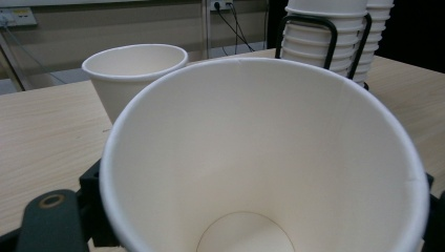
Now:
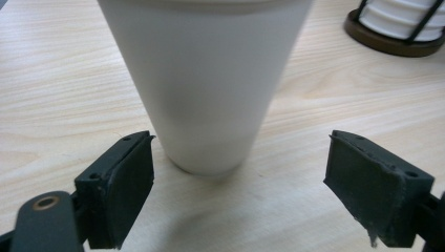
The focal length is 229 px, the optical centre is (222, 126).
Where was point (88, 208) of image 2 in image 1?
on the gripper
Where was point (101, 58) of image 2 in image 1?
[40, 169]
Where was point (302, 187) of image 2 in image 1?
out of view
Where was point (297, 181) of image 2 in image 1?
out of view
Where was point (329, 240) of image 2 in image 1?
out of view
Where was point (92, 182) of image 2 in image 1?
on the gripper
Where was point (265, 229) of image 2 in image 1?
out of view
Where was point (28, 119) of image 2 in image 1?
out of view
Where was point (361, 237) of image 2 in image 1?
out of view
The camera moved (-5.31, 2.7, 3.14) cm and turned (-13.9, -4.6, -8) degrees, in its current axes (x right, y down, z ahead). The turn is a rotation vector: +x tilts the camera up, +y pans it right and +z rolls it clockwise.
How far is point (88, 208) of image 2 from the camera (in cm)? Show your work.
Same point in image 1: it moves with the camera, so can't triangulate
Depth by eye ≈ 6.3 cm
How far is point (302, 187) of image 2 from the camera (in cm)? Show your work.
Same point in image 1: out of view, so can't triangulate
Depth by eye ≈ 13.9 cm
